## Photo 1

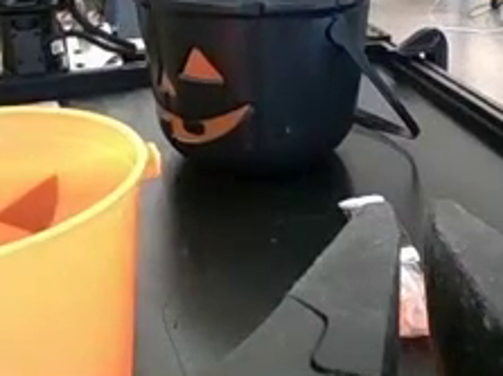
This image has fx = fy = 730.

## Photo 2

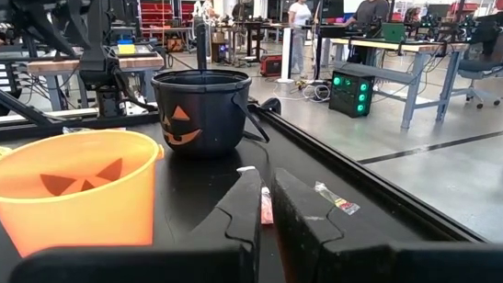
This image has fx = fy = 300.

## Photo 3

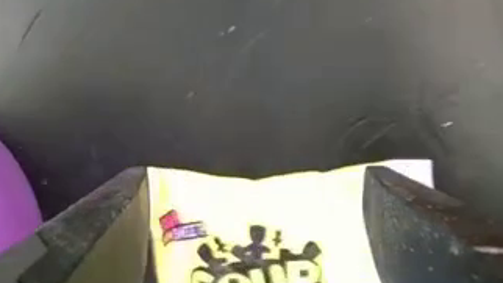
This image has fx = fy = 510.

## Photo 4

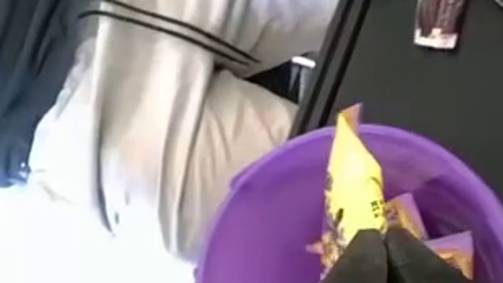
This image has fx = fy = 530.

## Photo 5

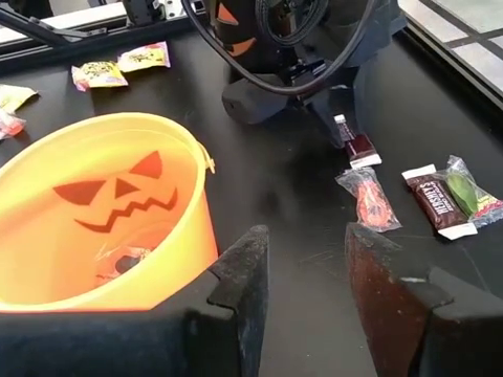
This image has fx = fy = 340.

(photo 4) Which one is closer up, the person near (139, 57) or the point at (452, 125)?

The person near (139, 57) and the point at (452, 125) differ in depth, and the closer of them is the point at (452, 125).

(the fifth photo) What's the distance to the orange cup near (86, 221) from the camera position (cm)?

Measured from the camera, the orange cup near (86, 221) is 29.4cm away.

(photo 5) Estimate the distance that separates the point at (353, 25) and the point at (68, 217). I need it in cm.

A string stretched from the point at (353, 25) to the point at (68, 217) would measure 26.6cm.

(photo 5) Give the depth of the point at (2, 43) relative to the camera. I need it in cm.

Relative to the camera, the point at (2, 43) sits at a depth of 60.2cm.

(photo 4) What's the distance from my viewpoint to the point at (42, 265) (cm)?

The point at (42, 265) appears at a camera distance of 158.7cm.

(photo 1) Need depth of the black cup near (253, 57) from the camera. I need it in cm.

The depth of the black cup near (253, 57) is 46.9cm.

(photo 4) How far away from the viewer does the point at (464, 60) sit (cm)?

Looking through the camera, the point at (464, 60) is about 32.7cm away.

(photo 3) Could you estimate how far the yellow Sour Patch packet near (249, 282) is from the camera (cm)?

From the lens, the yellow Sour Patch packet near (249, 282) is about 12.4cm away.

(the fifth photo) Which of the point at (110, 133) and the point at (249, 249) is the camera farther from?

Looking at the point at (110, 133) and the point at (249, 249), the one further back is the point at (110, 133).

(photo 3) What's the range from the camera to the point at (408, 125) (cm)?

Measured from the camera, the point at (408, 125) is 13.1cm away.

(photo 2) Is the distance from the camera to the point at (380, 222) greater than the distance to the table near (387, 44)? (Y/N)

N

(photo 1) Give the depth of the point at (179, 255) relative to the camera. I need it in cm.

The photo places the point at (179, 255) at a depth of 44.5cm.

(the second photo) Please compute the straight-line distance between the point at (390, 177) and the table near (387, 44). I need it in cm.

The real-world distance between the point at (390, 177) and the table near (387, 44) is approximately 112.8cm.

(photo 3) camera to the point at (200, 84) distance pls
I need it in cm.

The point at (200, 84) lies at roughly 14.2cm from the camera.

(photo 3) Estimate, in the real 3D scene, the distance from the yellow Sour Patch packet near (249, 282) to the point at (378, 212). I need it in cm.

The real-world distance between the yellow Sour Patch packet near (249, 282) and the point at (378, 212) is approximately 3.9cm.

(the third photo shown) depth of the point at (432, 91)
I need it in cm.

The estimated depth of the point at (432, 91) from the camera is 12.9cm.

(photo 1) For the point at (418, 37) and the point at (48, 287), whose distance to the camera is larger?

Of the point at (418, 37) and the point at (48, 287), the more remote from the camera is the point at (418, 37).

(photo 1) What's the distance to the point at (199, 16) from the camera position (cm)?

The camera is separated from the point at (199, 16) by 46.2cm.

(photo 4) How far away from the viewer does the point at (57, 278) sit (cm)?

The z-distance from the camera to the point at (57, 278) is 154.6cm.

